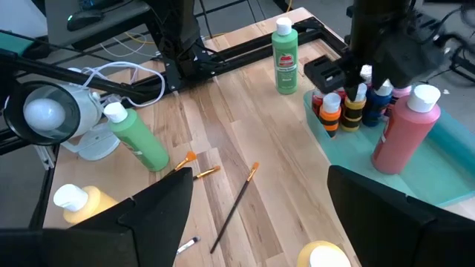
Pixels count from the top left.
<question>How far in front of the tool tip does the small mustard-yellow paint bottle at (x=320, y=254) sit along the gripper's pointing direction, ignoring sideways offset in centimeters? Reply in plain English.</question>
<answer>5.6 centimeters ahead.</answer>
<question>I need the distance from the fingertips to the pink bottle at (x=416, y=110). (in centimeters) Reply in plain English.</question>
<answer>Approximately 27.4 centimeters.</answer>
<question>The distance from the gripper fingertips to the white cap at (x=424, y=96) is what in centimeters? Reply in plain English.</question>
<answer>My estimate: 27.0 centimeters.</answer>
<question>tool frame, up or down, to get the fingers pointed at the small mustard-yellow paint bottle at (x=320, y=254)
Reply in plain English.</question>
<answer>The gripper should go down.</answer>
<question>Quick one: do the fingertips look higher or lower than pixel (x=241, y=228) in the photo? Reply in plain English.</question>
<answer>The fingertips are higher in the photo.</answer>
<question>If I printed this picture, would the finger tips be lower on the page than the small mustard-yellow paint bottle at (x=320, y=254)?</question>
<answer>No.</answer>
